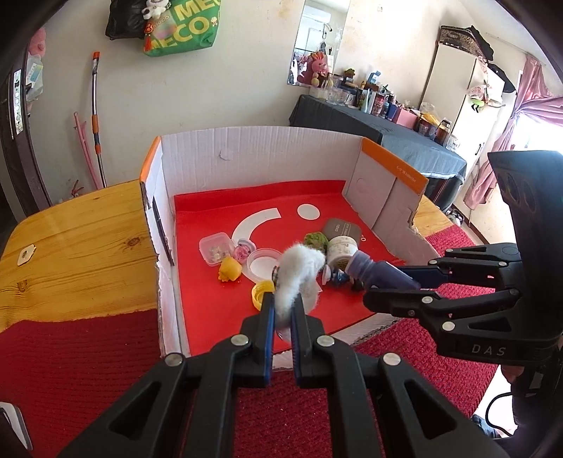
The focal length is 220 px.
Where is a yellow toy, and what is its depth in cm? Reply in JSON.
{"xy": [229, 271], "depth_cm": 19.7}
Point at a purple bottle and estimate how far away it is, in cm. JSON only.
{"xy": [380, 274], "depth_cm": 14.2}
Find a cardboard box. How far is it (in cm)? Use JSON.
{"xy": [384, 188], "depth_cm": 26.8}
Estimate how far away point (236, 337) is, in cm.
8.1
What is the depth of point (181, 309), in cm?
17.3
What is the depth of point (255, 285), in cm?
19.4
